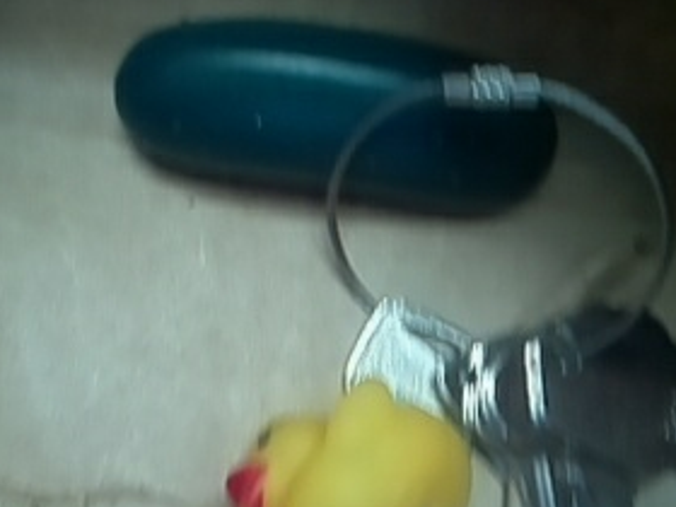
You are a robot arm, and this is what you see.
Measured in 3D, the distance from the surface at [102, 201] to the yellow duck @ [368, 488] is 7 centimetres.
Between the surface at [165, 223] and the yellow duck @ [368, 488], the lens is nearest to the yellow duck @ [368, 488].
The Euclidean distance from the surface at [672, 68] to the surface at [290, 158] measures 7 centimetres.
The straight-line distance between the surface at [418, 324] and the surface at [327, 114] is 4 centimetres.
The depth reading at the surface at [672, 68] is 15 centimetres.
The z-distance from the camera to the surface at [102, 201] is 14 centimetres.
